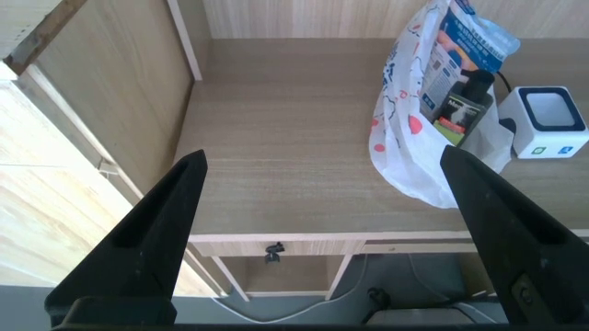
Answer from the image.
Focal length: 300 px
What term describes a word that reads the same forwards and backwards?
Such a word is called a palindrome.

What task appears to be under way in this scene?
Possibly handling items on a desk

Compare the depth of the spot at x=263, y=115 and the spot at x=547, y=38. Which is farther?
Probably the spot at x=547, y=38.

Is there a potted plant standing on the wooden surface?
No, there is no potted plant on the wooden surface.

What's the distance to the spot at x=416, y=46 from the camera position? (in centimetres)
That's 44.5cm.

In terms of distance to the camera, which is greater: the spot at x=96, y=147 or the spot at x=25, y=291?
The spot at x=25, y=291 is more distant.

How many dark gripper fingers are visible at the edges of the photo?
Two dark gripper fingers are visible.

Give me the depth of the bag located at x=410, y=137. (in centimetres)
About 40.9cm.

